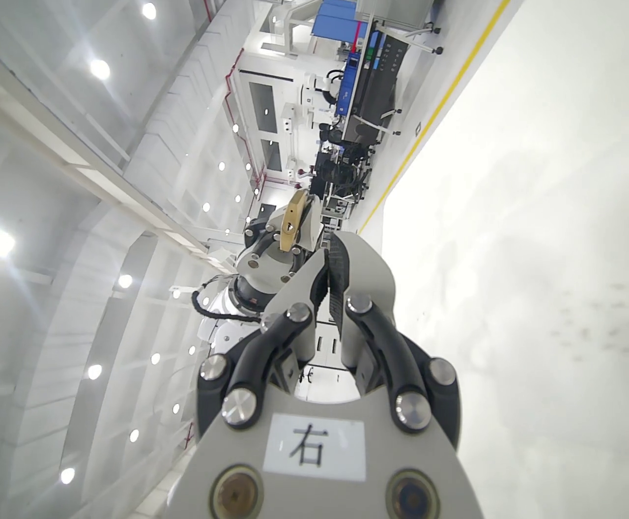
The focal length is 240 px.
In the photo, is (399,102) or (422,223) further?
(399,102)

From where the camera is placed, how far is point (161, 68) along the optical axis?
12.863ft

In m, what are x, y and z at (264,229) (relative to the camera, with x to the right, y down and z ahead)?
(-0.053, -0.020, 0.248)

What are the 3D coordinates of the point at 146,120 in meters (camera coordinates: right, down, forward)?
(-2.948, -2.237, 3.877)

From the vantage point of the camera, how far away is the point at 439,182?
1.302 feet

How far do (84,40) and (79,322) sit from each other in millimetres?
3755

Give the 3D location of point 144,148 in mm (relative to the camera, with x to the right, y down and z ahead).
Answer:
(-2808, -1631, 3671)

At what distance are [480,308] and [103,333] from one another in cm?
496.7

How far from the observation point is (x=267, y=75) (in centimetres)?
614.7

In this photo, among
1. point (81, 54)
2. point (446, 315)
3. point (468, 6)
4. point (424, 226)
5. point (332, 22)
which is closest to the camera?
point (446, 315)

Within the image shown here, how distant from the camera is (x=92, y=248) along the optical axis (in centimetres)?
300.7

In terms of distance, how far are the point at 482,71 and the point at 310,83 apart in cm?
424.1

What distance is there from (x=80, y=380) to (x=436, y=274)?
4928mm

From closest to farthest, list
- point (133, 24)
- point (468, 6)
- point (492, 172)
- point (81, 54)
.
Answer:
point (492, 172) < point (468, 6) < point (81, 54) < point (133, 24)

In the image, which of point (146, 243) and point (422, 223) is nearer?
point (422, 223)

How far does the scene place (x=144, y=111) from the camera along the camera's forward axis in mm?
3808

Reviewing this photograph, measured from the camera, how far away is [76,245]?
2.901 metres

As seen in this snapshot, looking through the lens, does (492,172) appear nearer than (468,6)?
Yes

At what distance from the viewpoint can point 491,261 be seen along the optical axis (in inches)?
10.07

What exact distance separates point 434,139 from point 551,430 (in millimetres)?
444

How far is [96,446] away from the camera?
3379mm

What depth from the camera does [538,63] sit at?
21.3cm

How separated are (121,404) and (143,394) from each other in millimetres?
591
